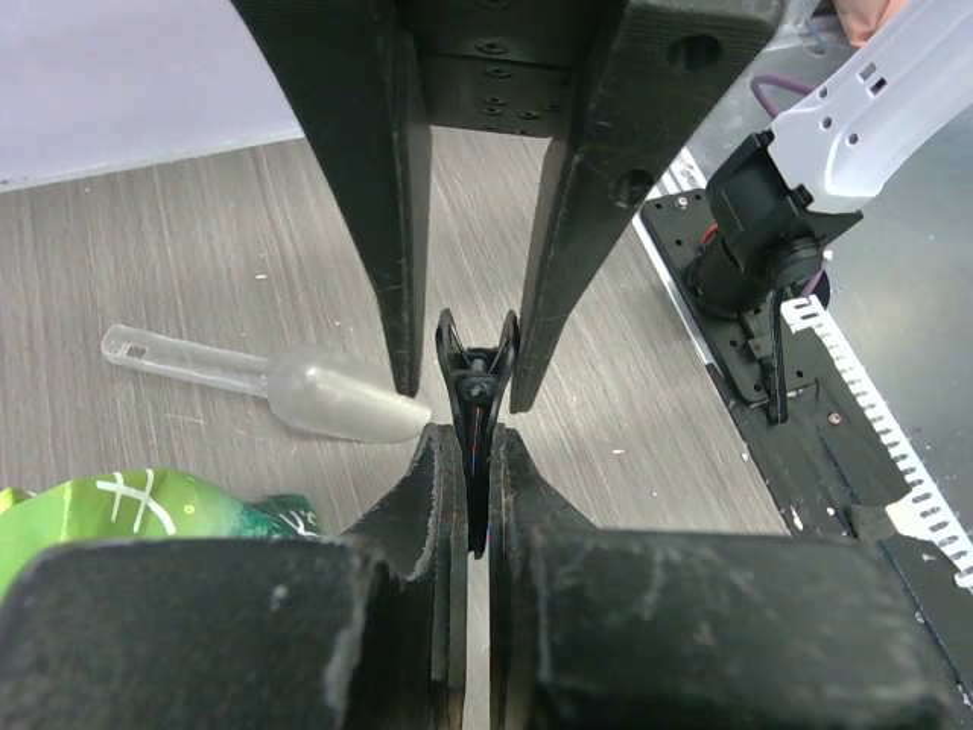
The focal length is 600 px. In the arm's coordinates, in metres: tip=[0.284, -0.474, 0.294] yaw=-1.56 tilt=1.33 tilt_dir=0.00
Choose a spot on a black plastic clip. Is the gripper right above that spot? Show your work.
Black plastic clip: pixel (478, 371)
Going straight down, the gripper lands at: (457, 575)
Error right in the image ~ 0.001 m
Error up in the image ~ 0.022 m
Image right, in the arm's axes = (cos(yaw), sin(yaw)) = (cos(-1.56), sin(-1.56)) = (0.011, -1.000)
Image up, in the arm's axes = (-sin(yaw), cos(yaw)) = (1.000, 0.011)
Move = error right * image right + error up * image up = 0.001 * (0.011, -1.000) + 0.022 * (1.000, 0.011) = (0.022, -0.001) m
Goal = tip + move = (0.284, -0.474) + (0.022, -0.001) = (0.306, -0.475) m
Length of the move = sqrt(0.022**2 + (-0.001)**2) = 0.022 m
Lined up (within 0.02 m)? 0.022 >= 0.02, so no
